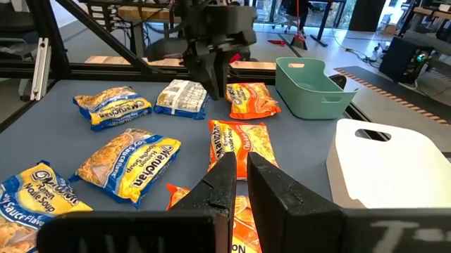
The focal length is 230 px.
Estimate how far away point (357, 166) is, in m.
0.36
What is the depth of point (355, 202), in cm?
26.0
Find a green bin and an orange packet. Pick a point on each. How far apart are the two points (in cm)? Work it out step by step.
Green bin: at (317, 100), depth ≈ 48.0 cm
Orange packet: at (254, 105), depth ≈ 50.2 cm
Gap in the image plane ≈ 12.9 cm
Depth gap = 50.2 - 48.0 = 2.2 cm
Total distance = sqrt(gap in the image plane^2 + depth gap^2) = sqrt(12.9^2 + 2.2^2) = 13.1 cm
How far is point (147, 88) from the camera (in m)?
0.59
